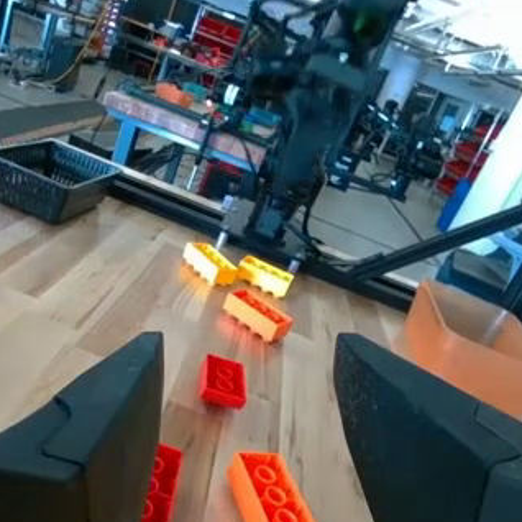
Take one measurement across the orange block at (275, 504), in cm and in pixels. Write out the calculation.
Real size ≈ 3.7 cm
Edge pixels: (242, 517), (300, 495)
Size in the image = √((300 - 242)² + (517 - 495)²) = 62 px
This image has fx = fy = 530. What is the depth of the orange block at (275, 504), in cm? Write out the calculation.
Depth = focal length × real size / size in the image = 530 × 3.7 / 62 = 31.6 cm
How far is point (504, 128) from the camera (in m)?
3.926
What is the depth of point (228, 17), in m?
4.123
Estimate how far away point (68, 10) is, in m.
4.103
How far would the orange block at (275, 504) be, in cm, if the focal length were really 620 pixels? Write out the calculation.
Depth = focal length × real size / size in the image = 620 × 3.7 / 62 = 37.0 cm
